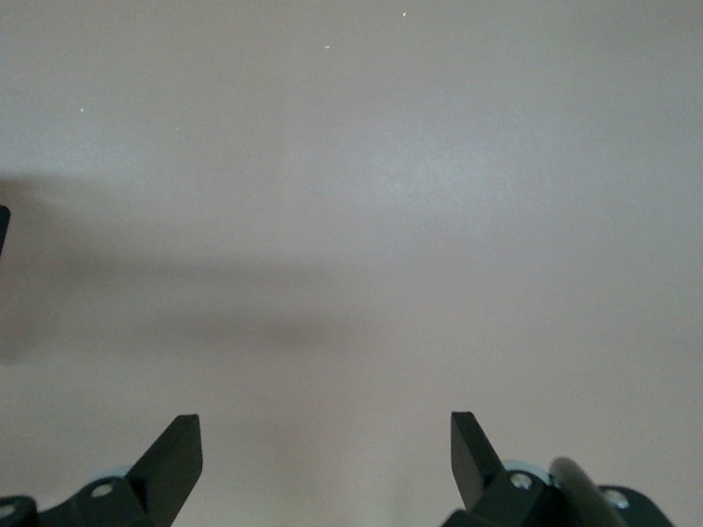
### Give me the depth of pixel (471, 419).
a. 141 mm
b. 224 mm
a

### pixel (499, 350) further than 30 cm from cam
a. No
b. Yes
b

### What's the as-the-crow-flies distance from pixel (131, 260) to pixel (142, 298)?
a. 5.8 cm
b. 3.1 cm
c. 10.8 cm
a

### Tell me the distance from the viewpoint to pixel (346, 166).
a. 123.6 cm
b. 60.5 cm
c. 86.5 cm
b

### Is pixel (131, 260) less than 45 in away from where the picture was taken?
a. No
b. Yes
b

